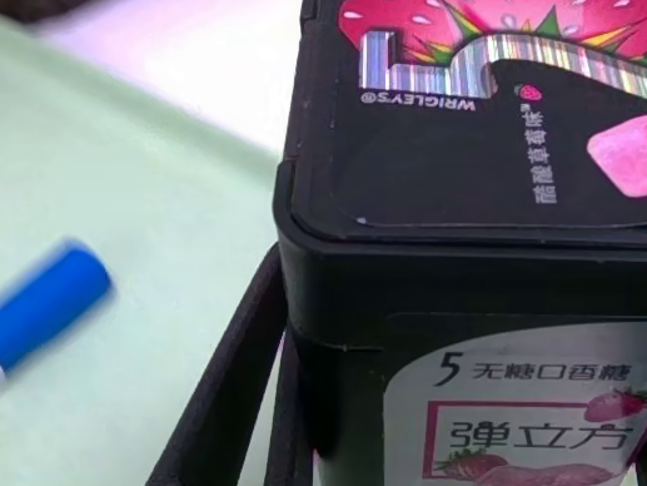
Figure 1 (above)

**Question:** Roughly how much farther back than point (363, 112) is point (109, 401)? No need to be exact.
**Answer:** 14cm

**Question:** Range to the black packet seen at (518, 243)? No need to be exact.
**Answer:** 7cm

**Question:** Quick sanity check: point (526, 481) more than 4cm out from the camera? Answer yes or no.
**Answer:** Yes

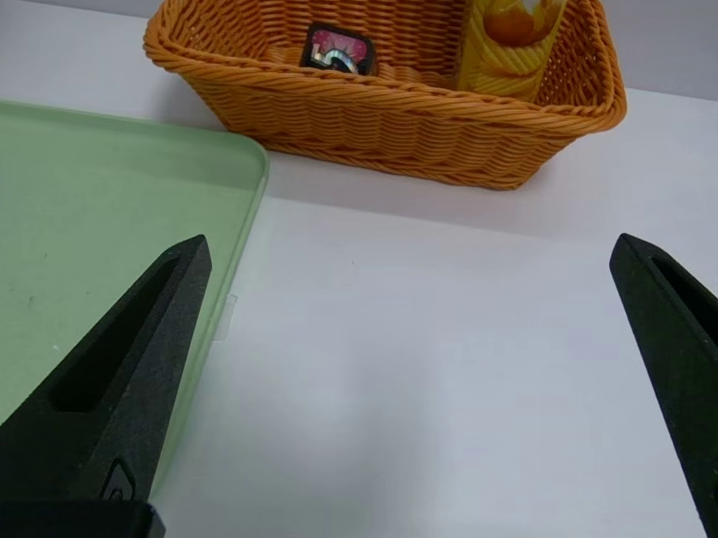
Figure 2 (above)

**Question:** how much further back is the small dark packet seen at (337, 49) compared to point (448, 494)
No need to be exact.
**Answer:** 7cm

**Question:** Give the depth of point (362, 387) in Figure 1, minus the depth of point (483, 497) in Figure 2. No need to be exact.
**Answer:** -17cm

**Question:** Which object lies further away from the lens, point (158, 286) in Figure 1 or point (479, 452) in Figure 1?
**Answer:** Point (158, 286) in Figure 1

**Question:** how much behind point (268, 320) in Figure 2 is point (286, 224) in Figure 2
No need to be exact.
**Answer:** 5cm

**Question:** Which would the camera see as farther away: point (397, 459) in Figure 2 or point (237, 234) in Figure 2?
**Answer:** Point (237, 234) in Figure 2

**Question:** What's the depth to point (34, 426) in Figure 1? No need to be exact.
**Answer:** 21cm

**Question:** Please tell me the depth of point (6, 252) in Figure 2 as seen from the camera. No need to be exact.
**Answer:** 31cm

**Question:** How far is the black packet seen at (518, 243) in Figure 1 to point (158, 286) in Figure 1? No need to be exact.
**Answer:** 19cm

